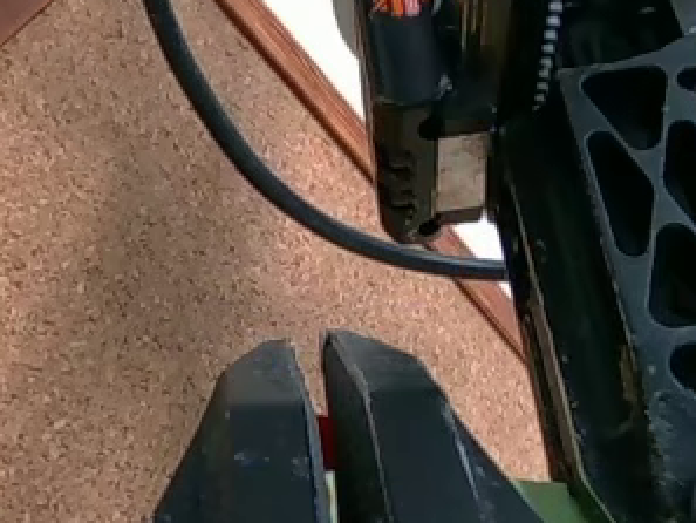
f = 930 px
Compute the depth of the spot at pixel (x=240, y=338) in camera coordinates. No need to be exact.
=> Maybe 22 centimetres.
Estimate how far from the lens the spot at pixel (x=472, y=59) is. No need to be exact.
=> I'd say 11 centimetres.
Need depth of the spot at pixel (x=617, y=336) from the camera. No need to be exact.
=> 10 centimetres from the camera.
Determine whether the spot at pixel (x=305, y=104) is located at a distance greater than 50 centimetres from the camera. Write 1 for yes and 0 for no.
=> 0
